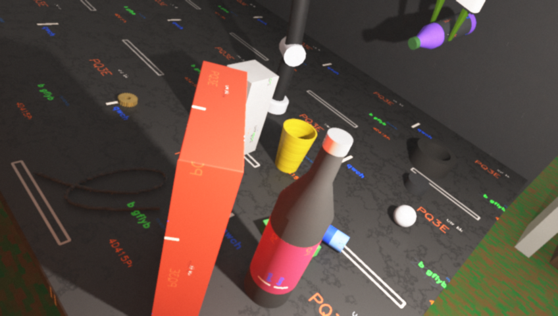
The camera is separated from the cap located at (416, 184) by 0.895 m.
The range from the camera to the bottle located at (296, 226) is 0.458 m.
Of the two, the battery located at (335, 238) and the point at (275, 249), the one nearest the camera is the point at (275, 249).
